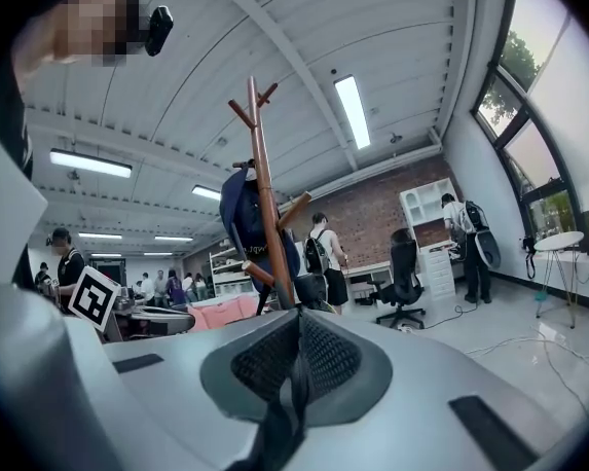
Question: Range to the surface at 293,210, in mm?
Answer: 292 millimeters

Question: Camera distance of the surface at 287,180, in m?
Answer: 3.348 meters

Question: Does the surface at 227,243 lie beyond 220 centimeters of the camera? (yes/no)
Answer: Yes

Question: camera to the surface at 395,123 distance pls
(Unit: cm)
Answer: 195.9 centimeters

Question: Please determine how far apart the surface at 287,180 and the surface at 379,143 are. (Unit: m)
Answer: 2.040 meters

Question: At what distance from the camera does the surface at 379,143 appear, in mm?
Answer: 2439 millimeters

